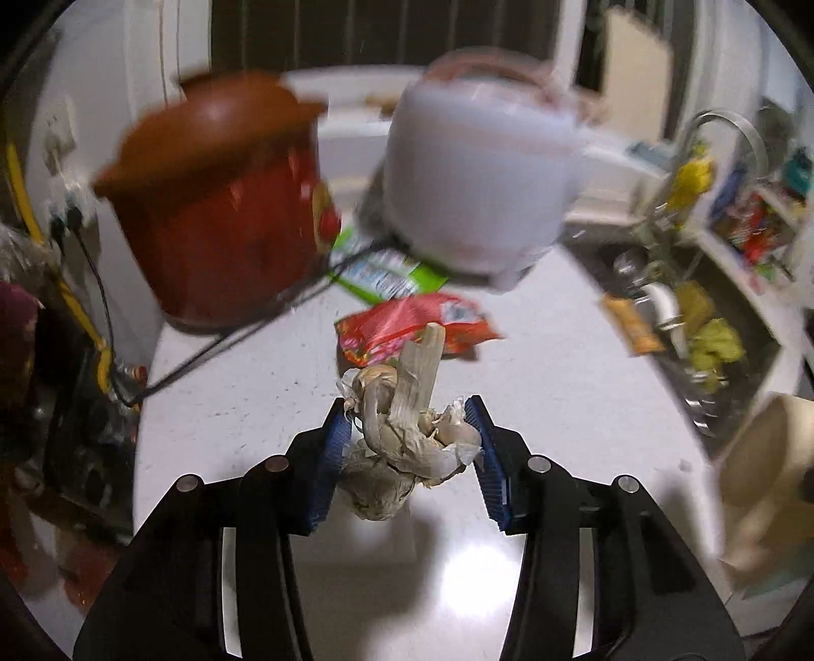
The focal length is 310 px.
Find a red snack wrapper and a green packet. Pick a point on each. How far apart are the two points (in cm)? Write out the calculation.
Red snack wrapper: pixel (371, 336), depth ≈ 23.4 cm
Green packet: pixel (385, 274), depth ≈ 32.5 cm
Gap in the image plane ≈ 6.4 cm
Depth gap = 32.5 - 23.4 = 9.1 cm
Straight-line distance = √(gap in the image plane² + depth gap²) = √(6.4² + 9.1²) = 11.1 cm
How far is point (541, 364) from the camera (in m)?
0.271
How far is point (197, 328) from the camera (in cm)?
27.3
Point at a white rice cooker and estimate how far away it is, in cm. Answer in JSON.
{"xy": [484, 157], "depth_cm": 22.9}
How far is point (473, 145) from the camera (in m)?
0.225
